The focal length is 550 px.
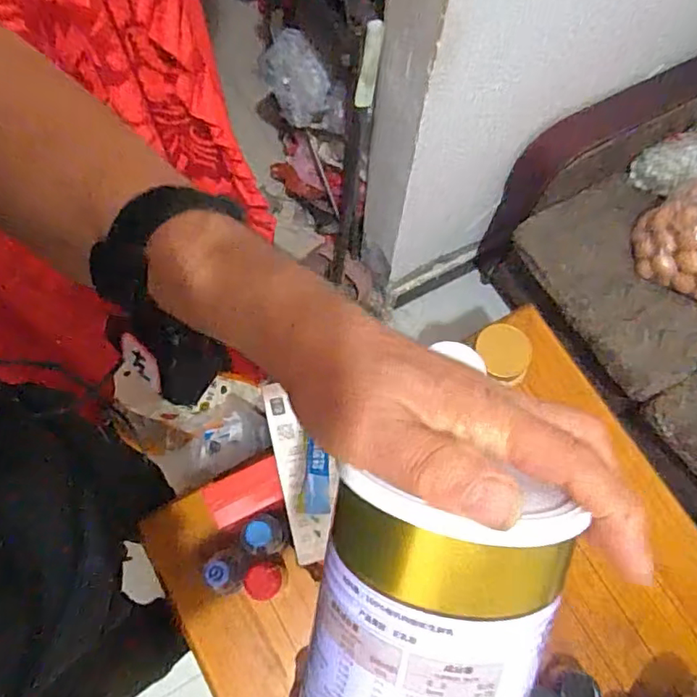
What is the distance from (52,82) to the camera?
290 millimetres

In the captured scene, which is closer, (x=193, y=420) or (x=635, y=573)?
(x=635, y=573)

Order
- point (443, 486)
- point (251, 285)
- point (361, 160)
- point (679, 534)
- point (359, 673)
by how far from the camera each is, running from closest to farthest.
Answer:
point (443, 486) → point (359, 673) → point (251, 285) → point (679, 534) → point (361, 160)

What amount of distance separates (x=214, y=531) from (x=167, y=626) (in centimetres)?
15.5

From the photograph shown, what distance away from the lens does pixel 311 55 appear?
127.2 cm

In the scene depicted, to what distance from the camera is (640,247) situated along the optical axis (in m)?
1.26

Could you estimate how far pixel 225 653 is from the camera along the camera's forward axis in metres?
0.80

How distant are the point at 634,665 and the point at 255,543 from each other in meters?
0.66

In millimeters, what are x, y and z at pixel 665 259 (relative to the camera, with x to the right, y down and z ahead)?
(680, -186, 1186)

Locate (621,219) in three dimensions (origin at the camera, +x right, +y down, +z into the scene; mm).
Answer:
(641, -297, 1309)

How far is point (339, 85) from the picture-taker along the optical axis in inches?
50.18

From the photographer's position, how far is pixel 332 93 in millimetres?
1284

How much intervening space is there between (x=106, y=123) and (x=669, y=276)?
1.23m

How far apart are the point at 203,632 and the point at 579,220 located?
1.17 metres

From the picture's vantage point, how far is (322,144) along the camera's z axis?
136.7 cm

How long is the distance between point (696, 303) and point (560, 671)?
2.848 feet

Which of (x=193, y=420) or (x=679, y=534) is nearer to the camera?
(x=679, y=534)

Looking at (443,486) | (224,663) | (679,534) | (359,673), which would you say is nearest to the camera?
(443,486)

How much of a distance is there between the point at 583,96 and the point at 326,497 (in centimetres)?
97.8

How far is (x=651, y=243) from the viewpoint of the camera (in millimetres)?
1230

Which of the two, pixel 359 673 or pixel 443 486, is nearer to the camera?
pixel 443 486

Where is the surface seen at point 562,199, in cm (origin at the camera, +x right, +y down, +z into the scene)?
(51.3, -35.1, 134.1)

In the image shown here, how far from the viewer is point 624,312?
1.20 meters
